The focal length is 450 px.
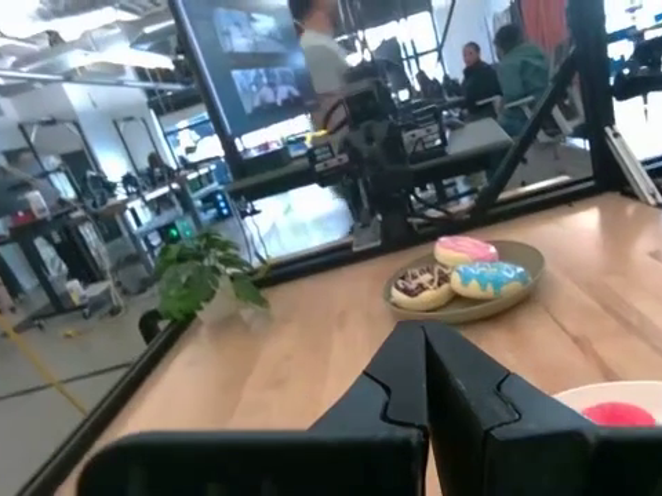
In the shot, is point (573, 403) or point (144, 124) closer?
point (573, 403)

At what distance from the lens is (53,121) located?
404.8cm

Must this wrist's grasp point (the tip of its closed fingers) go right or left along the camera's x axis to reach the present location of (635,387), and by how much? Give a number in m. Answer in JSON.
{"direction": "right", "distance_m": 0.180}

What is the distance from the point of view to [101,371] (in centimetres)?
257.3

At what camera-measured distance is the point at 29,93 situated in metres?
3.996

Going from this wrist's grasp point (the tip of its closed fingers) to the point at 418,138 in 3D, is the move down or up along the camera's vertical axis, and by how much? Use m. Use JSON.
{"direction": "up", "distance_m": 0.170}

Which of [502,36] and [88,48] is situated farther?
[88,48]

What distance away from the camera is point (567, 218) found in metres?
0.621

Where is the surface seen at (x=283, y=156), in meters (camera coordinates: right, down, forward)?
(-0.126, -0.249, 1.232)

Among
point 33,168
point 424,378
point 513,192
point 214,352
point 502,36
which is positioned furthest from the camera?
point 33,168

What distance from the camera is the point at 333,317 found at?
57.0cm

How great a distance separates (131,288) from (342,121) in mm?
3483

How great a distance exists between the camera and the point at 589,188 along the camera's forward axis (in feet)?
2.195

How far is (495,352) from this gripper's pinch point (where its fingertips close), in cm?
31.8

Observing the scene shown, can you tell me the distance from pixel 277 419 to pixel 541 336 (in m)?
0.251

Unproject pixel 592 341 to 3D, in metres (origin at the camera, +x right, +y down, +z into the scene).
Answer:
(0.222, 0.079, 0.357)

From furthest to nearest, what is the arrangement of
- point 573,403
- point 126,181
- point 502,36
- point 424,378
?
point 126,181 > point 502,36 > point 573,403 > point 424,378

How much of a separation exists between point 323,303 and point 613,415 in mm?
405

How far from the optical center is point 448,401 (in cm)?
7.4

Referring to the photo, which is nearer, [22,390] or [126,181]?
[22,390]

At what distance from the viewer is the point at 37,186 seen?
3.627m

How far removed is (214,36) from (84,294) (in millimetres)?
2973

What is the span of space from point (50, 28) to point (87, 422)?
13.947 ft

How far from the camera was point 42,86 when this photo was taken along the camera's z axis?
13.285 ft

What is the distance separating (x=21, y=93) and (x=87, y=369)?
2.674m

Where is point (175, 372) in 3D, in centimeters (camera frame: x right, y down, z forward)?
(-19.1, 15.5, 57.2)

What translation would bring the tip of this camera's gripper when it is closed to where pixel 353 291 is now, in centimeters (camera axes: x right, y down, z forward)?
(1.2, 4.1, 51.8)
